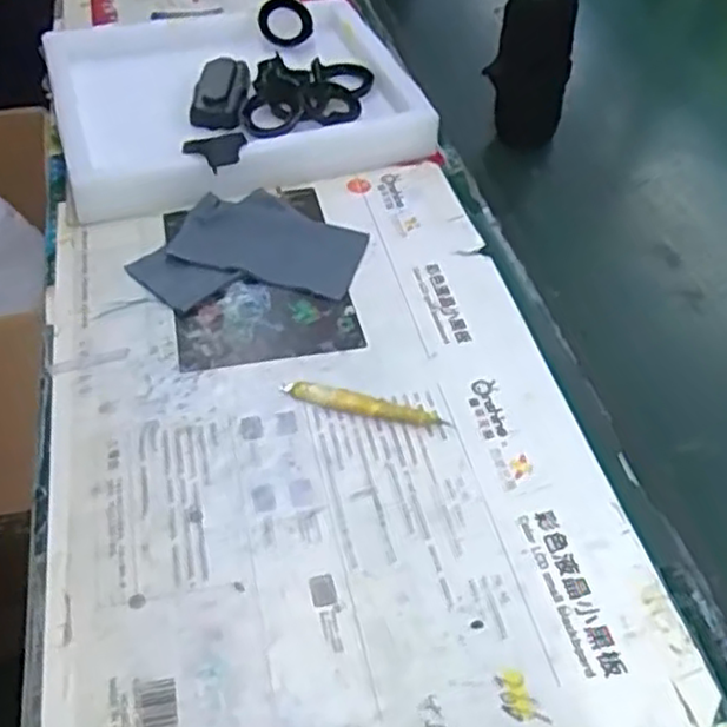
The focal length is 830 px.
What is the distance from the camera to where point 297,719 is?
455mm

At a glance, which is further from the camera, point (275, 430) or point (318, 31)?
point (318, 31)

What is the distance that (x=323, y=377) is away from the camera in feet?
2.03

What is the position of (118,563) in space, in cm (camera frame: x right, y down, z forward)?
(-15.4, 12.6, 51.1)

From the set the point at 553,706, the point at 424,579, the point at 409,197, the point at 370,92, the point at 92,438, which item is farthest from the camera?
the point at 370,92

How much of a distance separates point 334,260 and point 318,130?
15.0 centimetres

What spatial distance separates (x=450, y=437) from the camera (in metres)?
0.59

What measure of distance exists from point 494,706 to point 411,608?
6.9 centimetres

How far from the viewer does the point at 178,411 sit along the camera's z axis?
0.59 meters

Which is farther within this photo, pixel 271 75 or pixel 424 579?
pixel 271 75

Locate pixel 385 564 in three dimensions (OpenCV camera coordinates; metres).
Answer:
(0.013, 0.125, 0.521)

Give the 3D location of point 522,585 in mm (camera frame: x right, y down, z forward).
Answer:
(96, 134, 518)

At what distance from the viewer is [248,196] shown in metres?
0.77

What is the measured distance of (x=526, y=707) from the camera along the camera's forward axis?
18.39 inches

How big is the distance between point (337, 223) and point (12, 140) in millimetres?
515

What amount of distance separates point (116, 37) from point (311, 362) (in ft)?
1.64

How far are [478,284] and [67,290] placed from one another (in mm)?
343

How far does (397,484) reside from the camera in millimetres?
562

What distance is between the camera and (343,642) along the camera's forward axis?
0.49 m

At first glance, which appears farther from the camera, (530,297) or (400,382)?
(530,297)

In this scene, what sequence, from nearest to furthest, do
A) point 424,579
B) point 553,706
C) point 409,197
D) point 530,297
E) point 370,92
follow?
point 553,706 < point 424,579 < point 530,297 < point 409,197 < point 370,92

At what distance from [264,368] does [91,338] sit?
14.2cm

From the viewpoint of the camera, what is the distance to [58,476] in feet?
1.80
